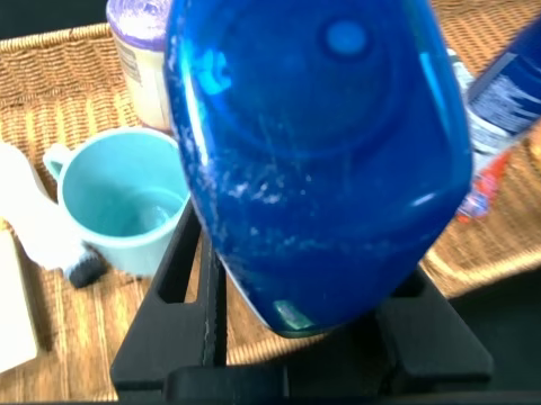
the cup @ <121, 214> depth (from camera): 0.275 meters
the blue bottle @ <318, 158> depth (from camera): 0.053 meters
pixel <189, 325> depth (from camera): 0.076 meters
pixel <493, 354> depth (from camera): 0.284 meters
pixel <103, 179> depth (from camera): 0.243 meters
